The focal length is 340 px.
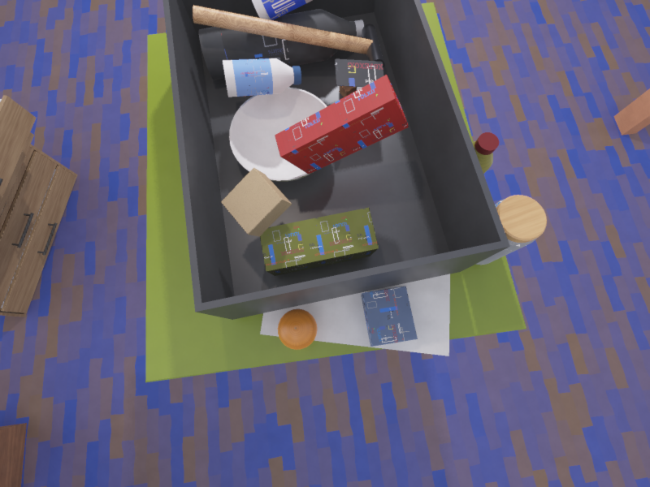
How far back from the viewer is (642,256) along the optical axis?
1523 millimetres

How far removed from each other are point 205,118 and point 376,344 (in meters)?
0.503

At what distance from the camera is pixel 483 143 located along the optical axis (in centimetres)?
49.8

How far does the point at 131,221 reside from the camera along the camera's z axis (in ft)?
5.213

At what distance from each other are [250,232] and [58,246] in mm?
1544

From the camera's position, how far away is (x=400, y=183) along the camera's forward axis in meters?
0.641

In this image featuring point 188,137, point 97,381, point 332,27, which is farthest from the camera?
point 97,381

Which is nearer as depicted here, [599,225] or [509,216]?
[509,216]

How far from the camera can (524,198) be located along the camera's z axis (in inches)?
18.68

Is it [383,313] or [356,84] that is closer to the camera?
[383,313]

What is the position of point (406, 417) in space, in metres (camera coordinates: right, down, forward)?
(0.322, 0.688, 1.357)

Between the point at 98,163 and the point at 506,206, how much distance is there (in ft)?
6.029

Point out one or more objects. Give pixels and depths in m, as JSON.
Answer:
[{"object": "bottle", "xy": [259, 76], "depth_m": 0.579}, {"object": "box", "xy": [343, 127], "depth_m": 0.478}]

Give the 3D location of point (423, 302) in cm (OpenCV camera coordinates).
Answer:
(16.7, 10.0, 58.3)

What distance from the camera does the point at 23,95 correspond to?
1.783 m

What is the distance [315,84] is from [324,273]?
39.4 centimetres

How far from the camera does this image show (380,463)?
1315 millimetres

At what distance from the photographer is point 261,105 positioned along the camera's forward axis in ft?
2.138
